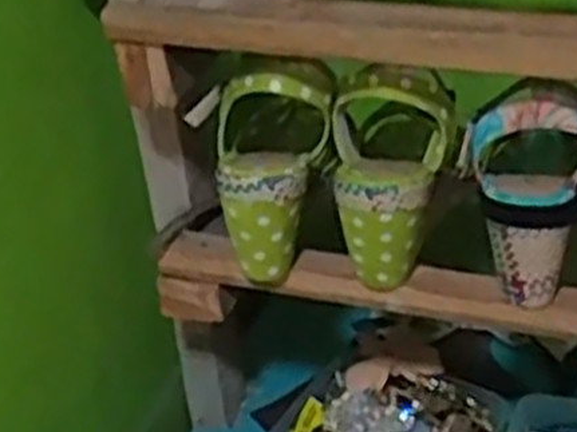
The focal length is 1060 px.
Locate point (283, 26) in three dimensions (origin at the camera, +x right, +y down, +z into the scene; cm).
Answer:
(-0.3, -11.6, 64.6)

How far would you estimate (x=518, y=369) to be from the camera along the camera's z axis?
1.016 m

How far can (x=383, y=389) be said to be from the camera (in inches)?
36.33

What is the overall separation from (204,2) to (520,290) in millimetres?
275

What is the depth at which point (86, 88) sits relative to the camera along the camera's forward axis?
78.9 centimetres

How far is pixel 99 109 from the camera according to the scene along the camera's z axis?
31.70 inches

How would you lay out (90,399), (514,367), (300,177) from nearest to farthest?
(300,177) < (90,399) < (514,367)

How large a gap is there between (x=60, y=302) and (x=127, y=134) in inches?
5.46

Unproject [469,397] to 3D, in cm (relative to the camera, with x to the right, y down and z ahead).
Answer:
(15.3, 15.4, 89.4)

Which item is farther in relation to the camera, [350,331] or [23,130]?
[350,331]

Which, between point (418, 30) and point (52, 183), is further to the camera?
point (52, 183)

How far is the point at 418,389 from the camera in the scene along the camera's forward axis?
3.005 ft

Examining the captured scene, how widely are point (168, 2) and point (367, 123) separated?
22.4 cm

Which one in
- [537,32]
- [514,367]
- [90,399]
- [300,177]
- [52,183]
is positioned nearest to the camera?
[537,32]

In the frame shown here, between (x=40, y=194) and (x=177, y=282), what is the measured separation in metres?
0.118

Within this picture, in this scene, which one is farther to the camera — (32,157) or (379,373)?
(379,373)

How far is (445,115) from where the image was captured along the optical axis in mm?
692

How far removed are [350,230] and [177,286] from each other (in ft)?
0.528

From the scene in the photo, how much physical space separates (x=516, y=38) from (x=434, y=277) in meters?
0.189

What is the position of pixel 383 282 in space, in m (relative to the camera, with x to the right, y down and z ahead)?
(0.065, 0.045, 0.721)

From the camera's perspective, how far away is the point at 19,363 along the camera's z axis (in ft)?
2.548

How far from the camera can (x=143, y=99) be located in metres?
0.725

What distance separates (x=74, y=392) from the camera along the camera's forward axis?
85.1 cm
